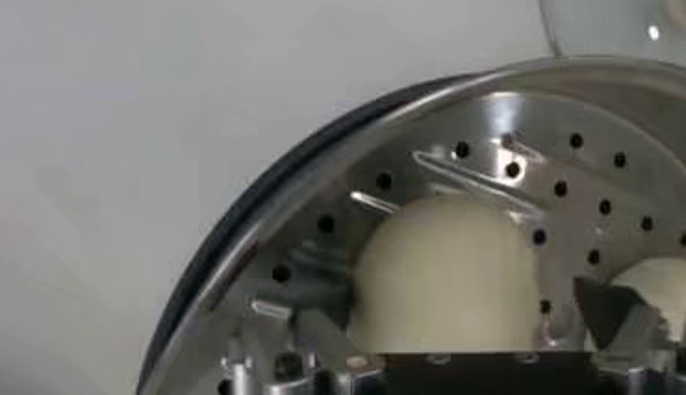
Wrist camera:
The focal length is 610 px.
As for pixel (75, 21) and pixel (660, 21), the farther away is pixel (660, 21).
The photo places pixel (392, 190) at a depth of 0.24 m.
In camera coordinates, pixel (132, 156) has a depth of 0.37 m.
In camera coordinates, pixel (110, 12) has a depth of 0.36 m.
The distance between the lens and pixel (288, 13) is 0.38 m.
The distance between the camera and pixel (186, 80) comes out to 0.37 m.
